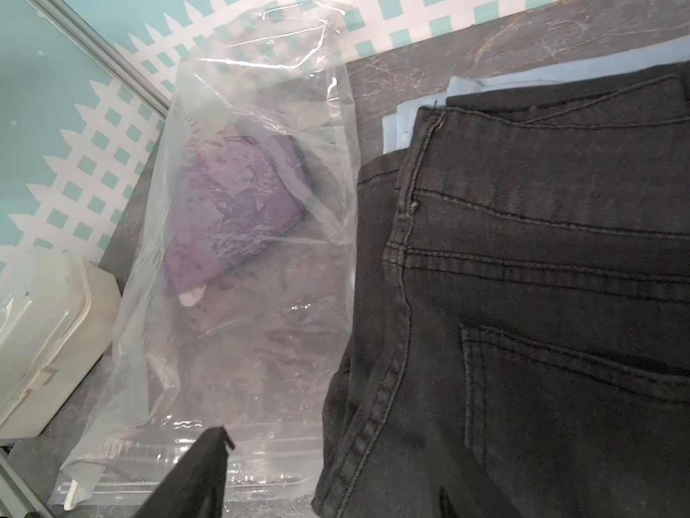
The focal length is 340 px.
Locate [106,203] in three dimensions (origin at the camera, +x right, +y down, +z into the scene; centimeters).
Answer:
(-53.0, -11.5, 72.9)

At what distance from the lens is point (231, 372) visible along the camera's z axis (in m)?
0.415

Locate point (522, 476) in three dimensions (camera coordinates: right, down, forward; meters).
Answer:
(0.077, 0.089, 0.154)

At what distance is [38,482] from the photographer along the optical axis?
1.628 ft

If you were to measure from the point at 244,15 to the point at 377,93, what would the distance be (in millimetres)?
273

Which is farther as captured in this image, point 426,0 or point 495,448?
point 426,0

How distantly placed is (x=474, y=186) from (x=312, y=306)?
0.808 ft

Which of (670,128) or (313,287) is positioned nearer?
(670,128)

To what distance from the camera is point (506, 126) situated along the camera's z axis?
20.5 cm

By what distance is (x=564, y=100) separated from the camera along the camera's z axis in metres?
0.203

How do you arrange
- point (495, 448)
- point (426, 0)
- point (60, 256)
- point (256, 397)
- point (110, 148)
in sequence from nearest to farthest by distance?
1. point (495, 448)
2. point (256, 397)
3. point (426, 0)
4. point (60, 256)
5. point (110, 148)

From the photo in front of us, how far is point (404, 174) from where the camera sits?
0.222m

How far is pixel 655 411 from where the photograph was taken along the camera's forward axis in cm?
14.9

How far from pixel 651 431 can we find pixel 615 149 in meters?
0.123

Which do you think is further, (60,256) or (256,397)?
(60,256)

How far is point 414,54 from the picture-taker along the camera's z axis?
0.493 meters

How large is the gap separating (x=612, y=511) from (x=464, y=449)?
0.121 metres

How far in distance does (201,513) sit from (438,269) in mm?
160

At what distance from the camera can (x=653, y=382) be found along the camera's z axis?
0.150 metres

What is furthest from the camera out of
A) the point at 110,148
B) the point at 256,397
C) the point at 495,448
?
the point at 110,148

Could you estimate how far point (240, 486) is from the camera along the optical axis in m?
0.352

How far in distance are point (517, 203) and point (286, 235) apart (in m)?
0.323

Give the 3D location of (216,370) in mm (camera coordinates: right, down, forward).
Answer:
(-166, 133, 428)
